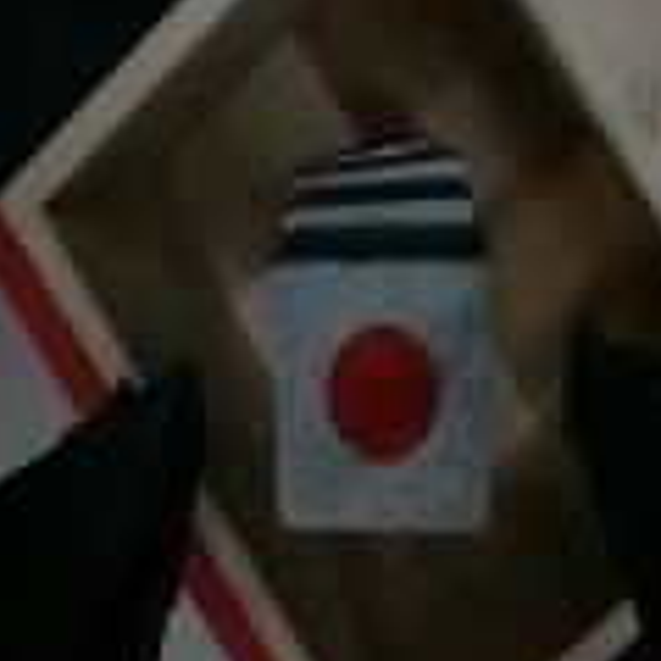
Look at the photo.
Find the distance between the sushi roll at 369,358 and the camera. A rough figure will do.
Roughly 15 centimetres.
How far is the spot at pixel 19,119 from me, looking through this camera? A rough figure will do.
Approximately 25 centimetres.
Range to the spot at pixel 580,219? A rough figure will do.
Close to 25 centimetres.
